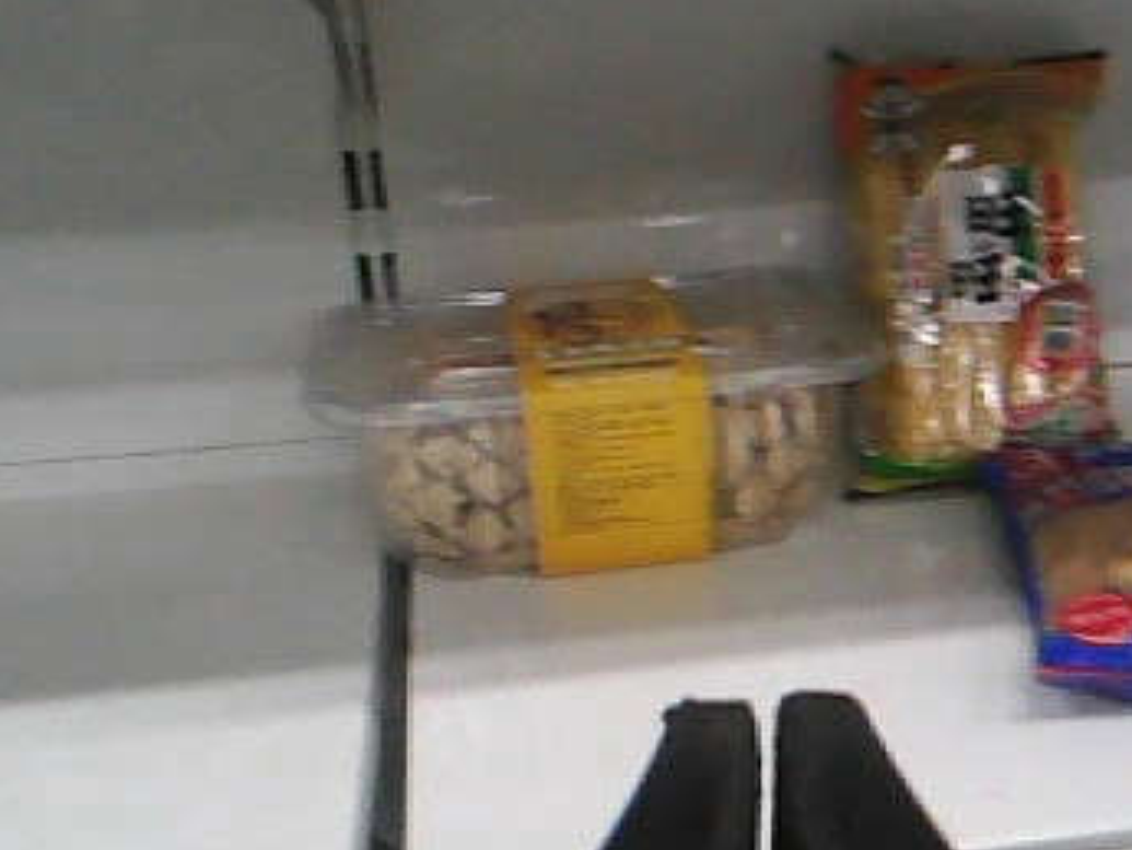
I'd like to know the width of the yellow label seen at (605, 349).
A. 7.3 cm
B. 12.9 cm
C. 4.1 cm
A
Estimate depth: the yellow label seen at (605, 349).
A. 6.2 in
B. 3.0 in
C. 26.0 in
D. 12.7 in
C
